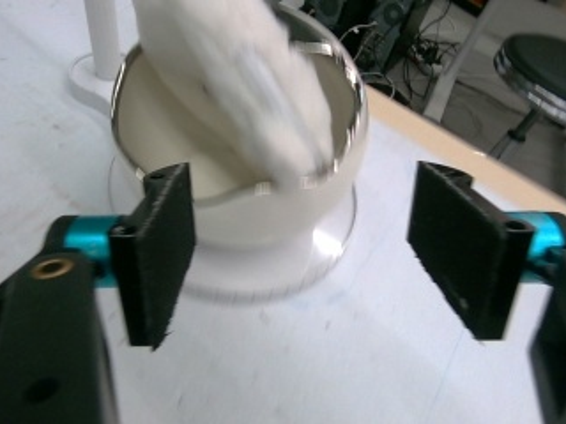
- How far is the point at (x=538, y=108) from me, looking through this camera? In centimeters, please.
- ~82.4 cm.
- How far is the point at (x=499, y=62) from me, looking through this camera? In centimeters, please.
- ~87.3 cm.
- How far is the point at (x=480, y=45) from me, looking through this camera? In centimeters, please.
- ~204.6 cm.
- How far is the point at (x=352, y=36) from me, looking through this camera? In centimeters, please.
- ~160.7 cm.
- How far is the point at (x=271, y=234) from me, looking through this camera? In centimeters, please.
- ~18.6 cm.
